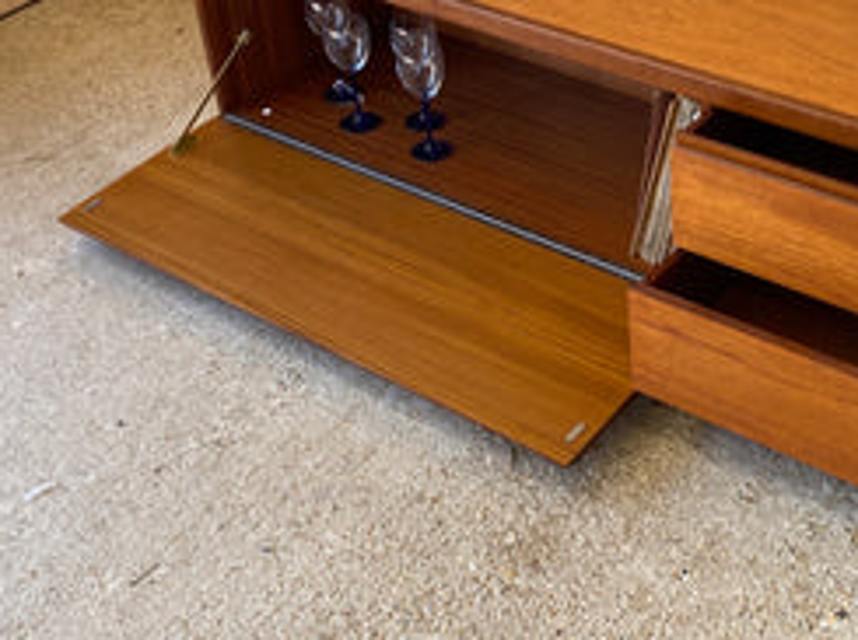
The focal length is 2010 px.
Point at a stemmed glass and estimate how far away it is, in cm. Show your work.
Pixel: (421, 78)
Endpoints: (404, 12), (436, 159)
Size in the image = √((436 − 404)² + (159 − 12)²) = 150 px
True size ≈ 21.0 cm
Distance = focal length × true size / size in the image = 2010 × 21.0 / 150 = 281.4 cm
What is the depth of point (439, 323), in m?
2.620
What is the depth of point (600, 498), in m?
2.425
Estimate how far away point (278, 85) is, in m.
3.096
